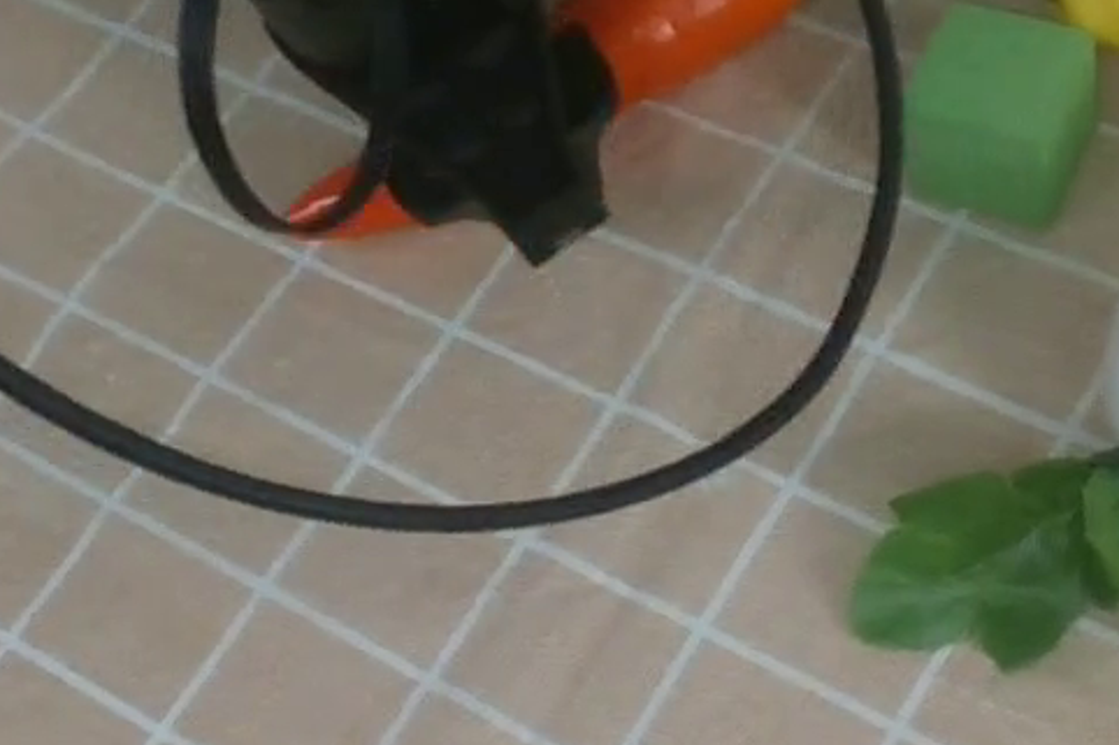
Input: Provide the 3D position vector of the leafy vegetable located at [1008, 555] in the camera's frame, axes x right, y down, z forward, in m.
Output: (0.086, 0.046, 0.440)
